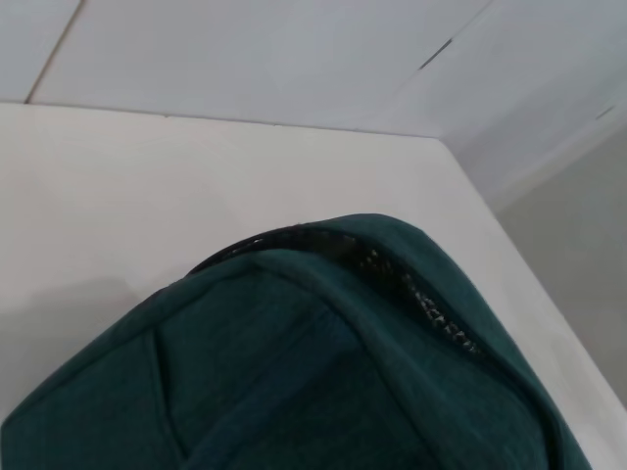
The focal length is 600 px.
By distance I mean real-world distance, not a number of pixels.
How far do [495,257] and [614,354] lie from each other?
1.093m

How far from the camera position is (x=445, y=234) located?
0.717 m

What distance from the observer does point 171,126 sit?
485 millimetres

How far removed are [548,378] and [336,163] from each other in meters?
0.353

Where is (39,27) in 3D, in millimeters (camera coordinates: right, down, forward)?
(-154, -121, 347)

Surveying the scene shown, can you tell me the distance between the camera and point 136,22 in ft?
1.245

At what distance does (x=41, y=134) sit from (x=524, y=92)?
2.280 feet

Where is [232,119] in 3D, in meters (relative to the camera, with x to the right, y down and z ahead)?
(-0.068, -0.107, 0.542)

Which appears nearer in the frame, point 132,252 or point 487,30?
point 132,252

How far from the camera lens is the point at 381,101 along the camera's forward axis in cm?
66.0

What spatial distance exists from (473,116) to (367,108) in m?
0.259

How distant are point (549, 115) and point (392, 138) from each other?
1.408 feet

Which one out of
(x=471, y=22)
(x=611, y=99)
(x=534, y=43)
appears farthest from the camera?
(x=611, y=99)

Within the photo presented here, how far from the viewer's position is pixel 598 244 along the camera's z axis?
5.325ft

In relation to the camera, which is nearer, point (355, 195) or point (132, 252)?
point (132, 252)

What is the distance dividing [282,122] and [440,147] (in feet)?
1.108

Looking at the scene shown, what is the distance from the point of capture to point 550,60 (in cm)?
79.8

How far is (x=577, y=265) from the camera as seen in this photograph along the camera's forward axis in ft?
5.462

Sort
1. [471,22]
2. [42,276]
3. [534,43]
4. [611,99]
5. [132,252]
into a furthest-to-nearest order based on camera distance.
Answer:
[611,99]
[534,43]
[471,22]
[132,252]
[42,276]

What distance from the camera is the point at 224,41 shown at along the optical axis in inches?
17.21

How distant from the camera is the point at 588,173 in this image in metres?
1.608

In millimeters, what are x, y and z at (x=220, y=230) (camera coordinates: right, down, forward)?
(-67, -5, 459)

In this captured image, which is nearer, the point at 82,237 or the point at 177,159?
the point at 82,237
